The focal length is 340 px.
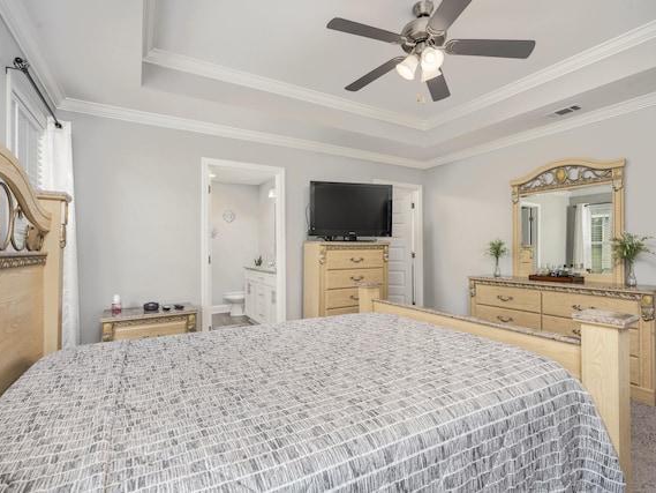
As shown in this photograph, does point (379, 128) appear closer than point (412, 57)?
No

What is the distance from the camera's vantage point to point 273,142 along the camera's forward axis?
158 inches

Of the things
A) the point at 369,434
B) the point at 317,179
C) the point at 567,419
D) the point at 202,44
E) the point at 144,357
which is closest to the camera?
the point at 369,434

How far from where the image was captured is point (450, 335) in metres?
1.68

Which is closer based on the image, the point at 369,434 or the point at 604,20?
the point at 369,434

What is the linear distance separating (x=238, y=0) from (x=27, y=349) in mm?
2182

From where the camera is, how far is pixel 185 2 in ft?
7.20

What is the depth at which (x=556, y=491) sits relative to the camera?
1121 mm

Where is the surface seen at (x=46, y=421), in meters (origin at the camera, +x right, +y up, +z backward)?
(-0.69, -0.43, -0.88)

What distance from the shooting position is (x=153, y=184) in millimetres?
3443

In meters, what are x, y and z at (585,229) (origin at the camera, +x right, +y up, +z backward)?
(2.57, 0.17, -3.33)

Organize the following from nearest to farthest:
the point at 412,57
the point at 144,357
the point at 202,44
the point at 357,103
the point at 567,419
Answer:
the point at 567,419 → the point at 144,357 → the point at 412,57 → the point at 202,44 → the point at 357,103

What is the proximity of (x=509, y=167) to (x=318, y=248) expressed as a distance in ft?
8.07

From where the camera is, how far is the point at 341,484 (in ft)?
2.49

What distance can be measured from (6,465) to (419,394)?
968 mm

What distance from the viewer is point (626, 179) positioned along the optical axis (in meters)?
3.04

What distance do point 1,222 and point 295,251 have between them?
2.63 m

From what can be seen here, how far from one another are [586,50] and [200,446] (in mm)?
3568

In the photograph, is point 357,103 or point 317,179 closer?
point 357,103

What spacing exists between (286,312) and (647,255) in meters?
3.54

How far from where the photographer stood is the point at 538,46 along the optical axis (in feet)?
8.52

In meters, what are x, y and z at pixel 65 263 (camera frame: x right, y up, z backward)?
(-2.06, -0.14, -2.80)

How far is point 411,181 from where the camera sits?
5021 mm
